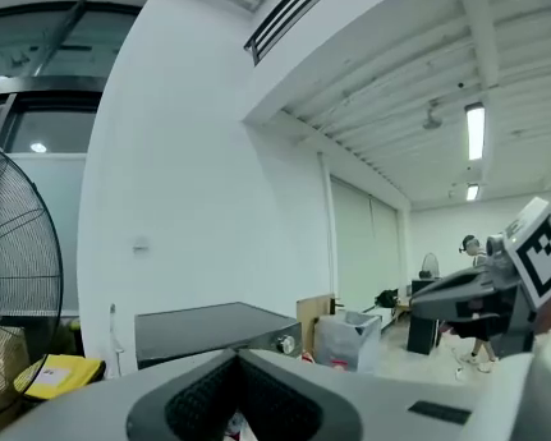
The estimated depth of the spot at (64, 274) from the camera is 0.82m.
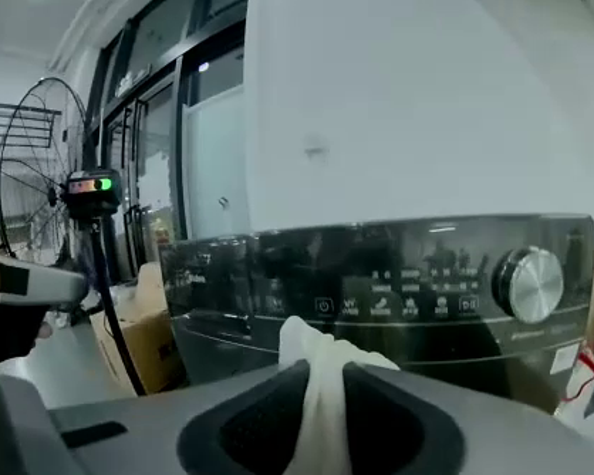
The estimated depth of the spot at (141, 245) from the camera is 2.15m.
